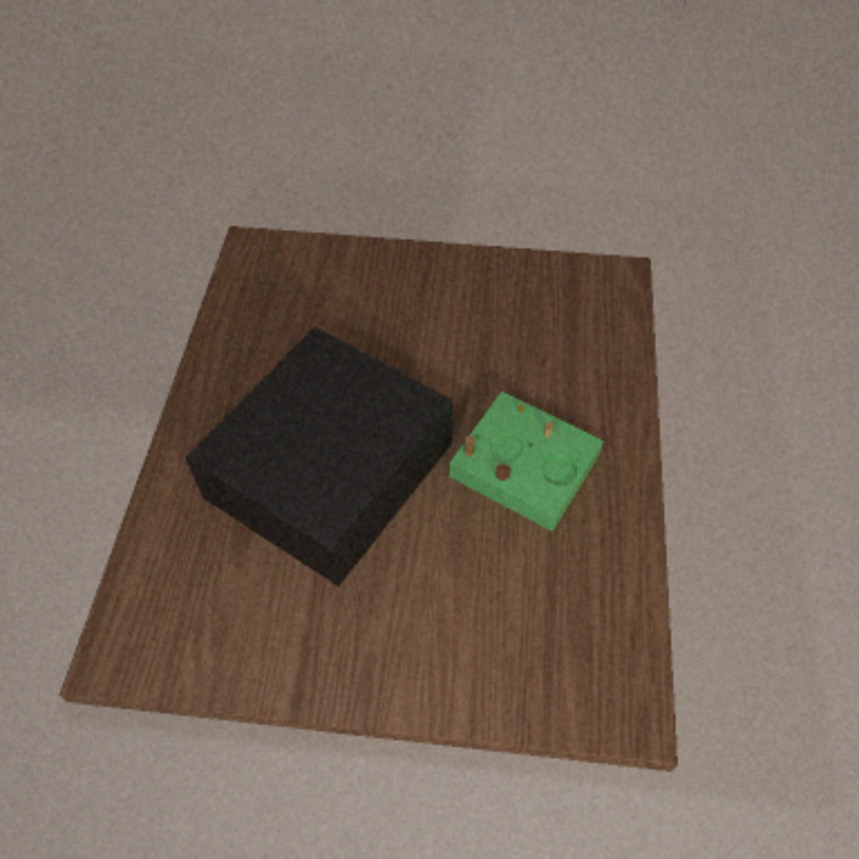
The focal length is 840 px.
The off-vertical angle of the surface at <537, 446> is 88°.
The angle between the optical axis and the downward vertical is 35°.
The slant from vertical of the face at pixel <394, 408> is 90°.
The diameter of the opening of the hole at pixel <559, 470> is 4.5 cm.
